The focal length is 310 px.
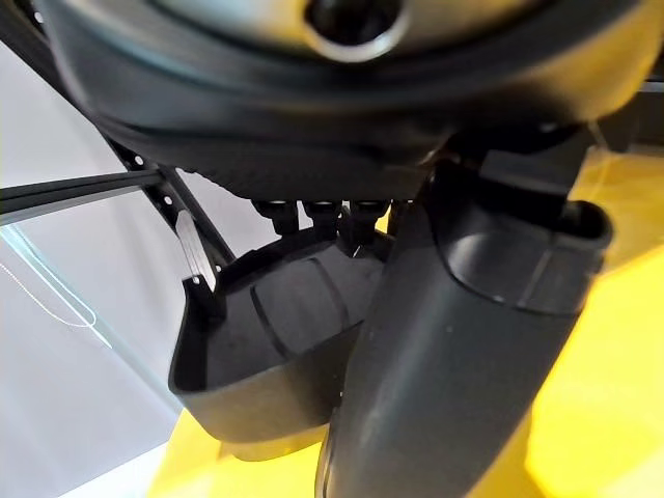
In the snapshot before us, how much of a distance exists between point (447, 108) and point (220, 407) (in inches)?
4.68

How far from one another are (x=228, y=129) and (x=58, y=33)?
26 millimetres

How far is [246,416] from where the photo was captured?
4.55 inches

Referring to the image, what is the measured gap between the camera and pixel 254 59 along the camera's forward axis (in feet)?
0.148

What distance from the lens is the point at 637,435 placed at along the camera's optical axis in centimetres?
9.3

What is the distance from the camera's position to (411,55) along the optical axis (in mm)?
44

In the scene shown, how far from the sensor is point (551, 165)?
50 millimetres

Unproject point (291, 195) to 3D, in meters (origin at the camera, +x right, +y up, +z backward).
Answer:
(-0.015, 0.017, -0.082)

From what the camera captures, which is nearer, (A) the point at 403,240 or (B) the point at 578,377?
(A) the point at 403,240

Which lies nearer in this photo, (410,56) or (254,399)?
(410,56)

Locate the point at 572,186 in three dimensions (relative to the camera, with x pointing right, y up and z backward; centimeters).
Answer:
(3.5, 1.2, -4.9)

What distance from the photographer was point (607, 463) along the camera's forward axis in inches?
3.54

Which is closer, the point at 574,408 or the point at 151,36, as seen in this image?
the point at 151,36

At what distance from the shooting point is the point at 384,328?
0.062 metres

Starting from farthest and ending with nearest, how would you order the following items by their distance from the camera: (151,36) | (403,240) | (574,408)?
1. (574,408)
2. (403,240)
3. (151,36)

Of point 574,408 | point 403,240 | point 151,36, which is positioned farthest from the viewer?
point 574,408

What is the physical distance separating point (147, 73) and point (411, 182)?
0.050 meters

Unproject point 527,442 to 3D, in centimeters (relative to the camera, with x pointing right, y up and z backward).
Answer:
(5.9, -5.9, -10.2)

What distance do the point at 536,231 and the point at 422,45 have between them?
32 millimetres

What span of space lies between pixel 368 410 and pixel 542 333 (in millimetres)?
34

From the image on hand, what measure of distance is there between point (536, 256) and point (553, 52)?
1.09 inches

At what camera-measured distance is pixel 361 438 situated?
0.211 feet

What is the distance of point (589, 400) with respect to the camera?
0.352 feet
